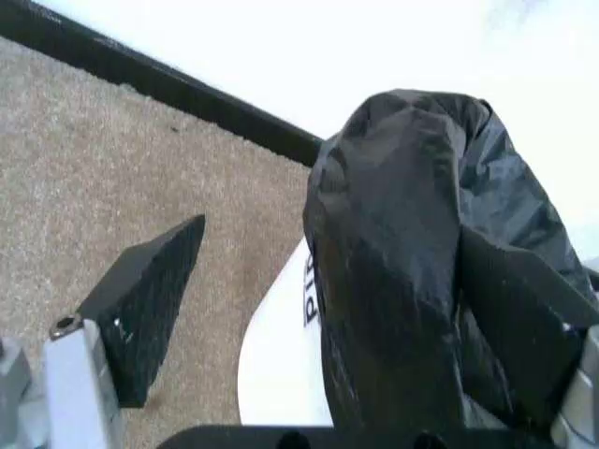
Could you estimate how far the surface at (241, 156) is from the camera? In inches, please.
18.8 in

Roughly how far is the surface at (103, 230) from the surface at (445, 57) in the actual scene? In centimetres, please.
45.4 cm

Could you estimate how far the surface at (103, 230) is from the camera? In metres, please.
0.347 m

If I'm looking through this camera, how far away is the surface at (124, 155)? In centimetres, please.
38.9 cm

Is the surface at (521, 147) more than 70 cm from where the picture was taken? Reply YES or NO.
NO

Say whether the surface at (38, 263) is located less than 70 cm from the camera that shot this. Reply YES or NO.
YES

